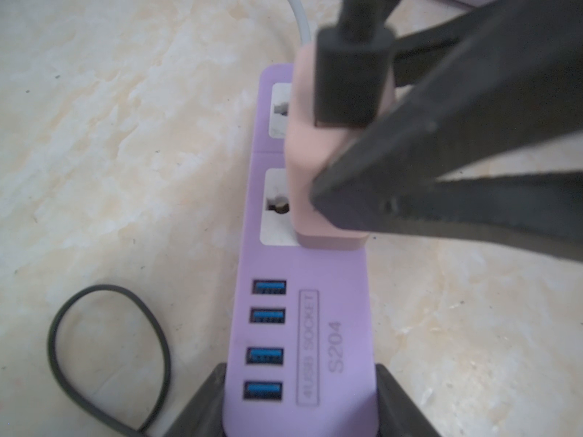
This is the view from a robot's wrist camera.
- Need the closer of the spot at pixel (11, 408) and the spot at pixel (47, 84) to the camera.
- The spot at pixel (11, 408).
- Need the closer of the spot at pixel (327, 253) and the spot at pixel (92, 285) to the camera.
- The spot at pixel (327, 253).
- Is the separation between the spot at pixel (519, 309) and the camera under 2 inches?
- No.
- The spot at pixel (563, 271) to the spot at pixel (327, 253), how far? Roughly is fine.
- 5 inches.
- Please tell me the depth of the spot at pixel (86, 319) as seen from the camera. Roughly is fine.
- 4 inches.
